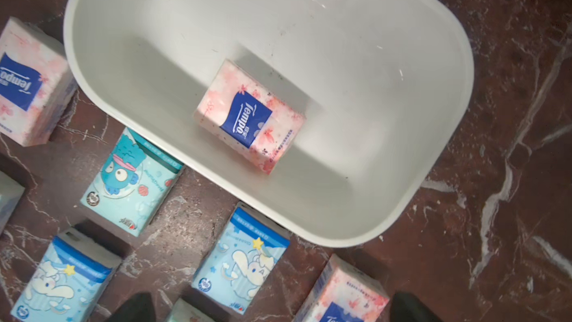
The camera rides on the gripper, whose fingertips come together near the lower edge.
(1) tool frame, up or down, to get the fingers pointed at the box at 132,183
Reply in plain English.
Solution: For pointing at the box at 132,183, the required vertical shift in the tool frame is down.
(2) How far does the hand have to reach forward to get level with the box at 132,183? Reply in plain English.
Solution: Along where the gripper points, the separation between its tips and the box at 132,183 is 11.9 cm.
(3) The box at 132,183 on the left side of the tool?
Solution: yep
